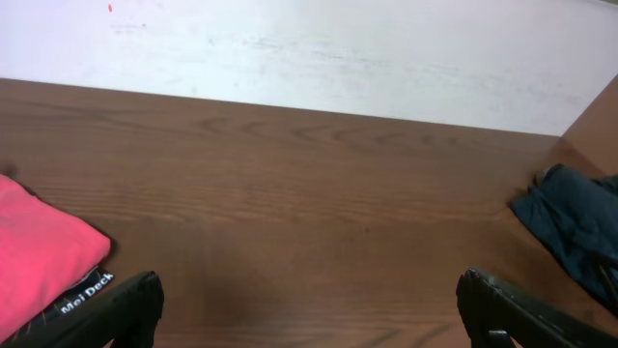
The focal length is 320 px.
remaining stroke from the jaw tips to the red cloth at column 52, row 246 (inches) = 7.8
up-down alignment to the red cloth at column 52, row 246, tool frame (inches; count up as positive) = -5.8
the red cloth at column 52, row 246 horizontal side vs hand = left
